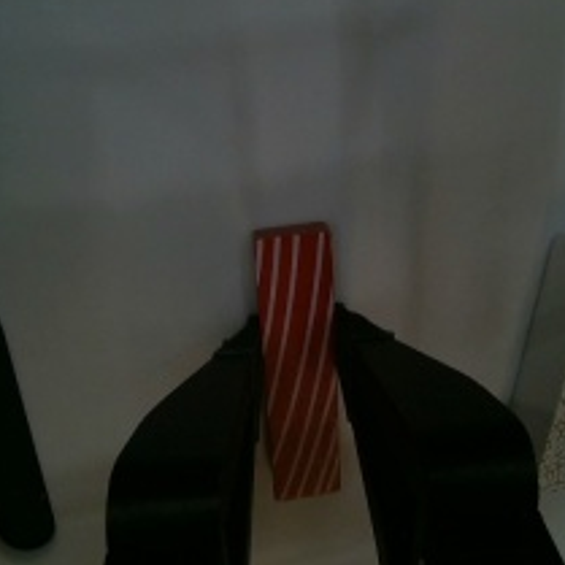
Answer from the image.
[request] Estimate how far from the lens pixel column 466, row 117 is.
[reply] 4.6 inches
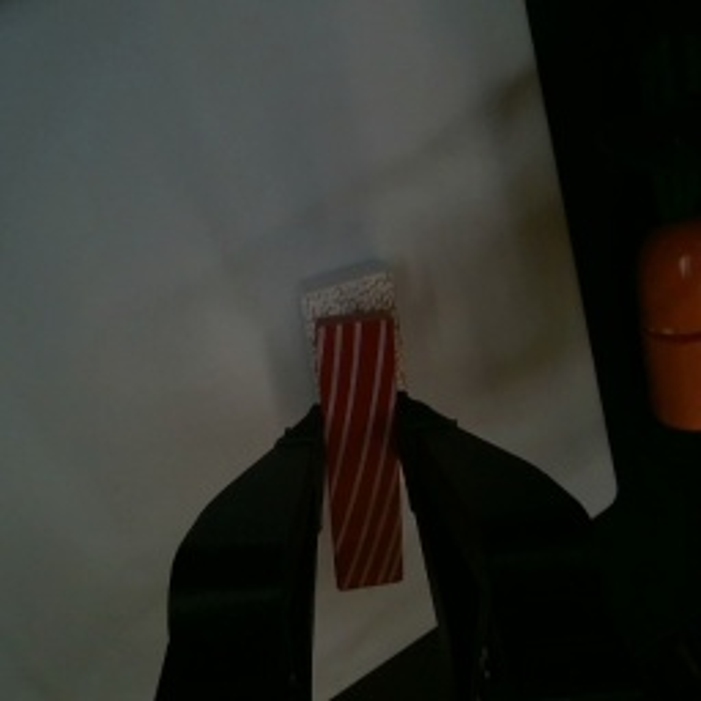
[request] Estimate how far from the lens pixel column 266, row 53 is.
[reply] 5.8 inches
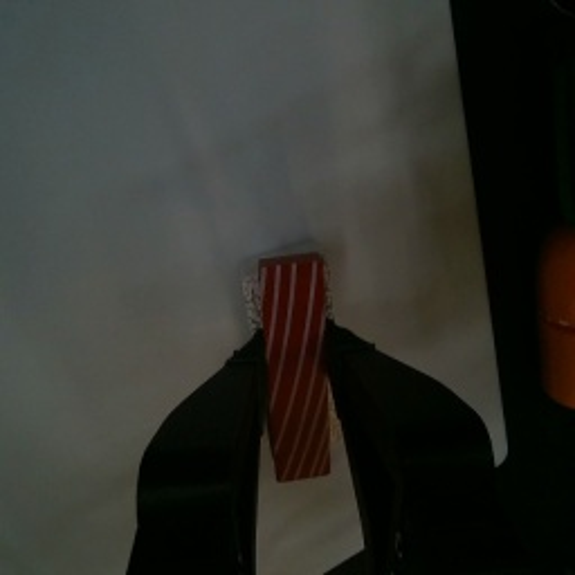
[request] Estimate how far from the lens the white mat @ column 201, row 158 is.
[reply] 5.1 inches
